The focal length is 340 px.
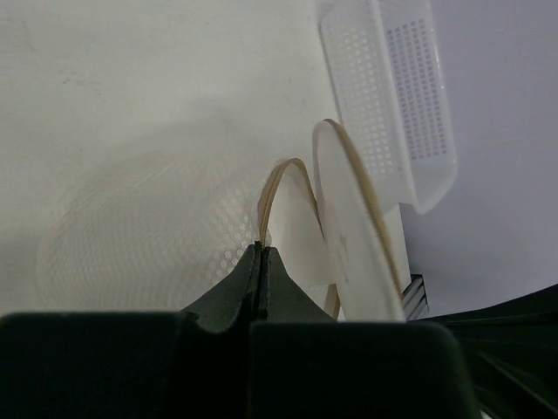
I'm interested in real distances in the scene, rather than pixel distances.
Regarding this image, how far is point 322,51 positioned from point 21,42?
0.396 m

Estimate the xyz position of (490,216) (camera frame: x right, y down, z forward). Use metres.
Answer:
(0.406, 0.010, 0.645)

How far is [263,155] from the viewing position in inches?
15.72

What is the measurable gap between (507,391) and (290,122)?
1.178 feet

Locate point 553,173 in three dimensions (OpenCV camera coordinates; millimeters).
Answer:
(466, -65, 570)

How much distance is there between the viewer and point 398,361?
0.102ft

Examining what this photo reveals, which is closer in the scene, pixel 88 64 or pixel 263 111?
pixel 88 64

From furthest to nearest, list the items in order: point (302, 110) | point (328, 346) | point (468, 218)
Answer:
point (468, 218)
point (302, 110)
point (328, 346)

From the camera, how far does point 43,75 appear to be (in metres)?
0.235

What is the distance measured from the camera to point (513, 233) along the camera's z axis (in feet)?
2.061

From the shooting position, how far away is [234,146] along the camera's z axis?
1.200 feet

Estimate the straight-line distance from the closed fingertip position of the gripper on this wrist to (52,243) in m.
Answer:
0.167

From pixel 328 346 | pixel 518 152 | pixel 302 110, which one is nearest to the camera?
pixel 328 346

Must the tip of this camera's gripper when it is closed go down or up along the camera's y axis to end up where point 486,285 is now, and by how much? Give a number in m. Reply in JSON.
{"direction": "down", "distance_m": 0.129}

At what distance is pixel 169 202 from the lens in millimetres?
301

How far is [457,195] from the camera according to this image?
2.207 feet

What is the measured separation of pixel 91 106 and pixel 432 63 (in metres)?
0.591

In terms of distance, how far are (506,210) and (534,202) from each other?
44 mm

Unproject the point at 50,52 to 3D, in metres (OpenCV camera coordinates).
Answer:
(-0.161, -0.113, 0.239)

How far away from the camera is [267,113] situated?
1.343 feet

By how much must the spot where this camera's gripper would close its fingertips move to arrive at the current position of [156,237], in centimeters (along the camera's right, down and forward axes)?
(-9.6, 0.4, 13.8)

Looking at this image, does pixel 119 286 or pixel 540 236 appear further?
pixel 540 236

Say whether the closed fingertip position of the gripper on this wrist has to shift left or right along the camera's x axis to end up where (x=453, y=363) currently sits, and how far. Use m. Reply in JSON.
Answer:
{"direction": "right", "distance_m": 0.022}

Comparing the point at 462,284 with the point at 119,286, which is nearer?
the point at 119,286

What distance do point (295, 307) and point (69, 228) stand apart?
0.217 m

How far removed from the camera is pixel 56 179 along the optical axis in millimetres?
234

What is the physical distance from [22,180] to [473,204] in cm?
70.1
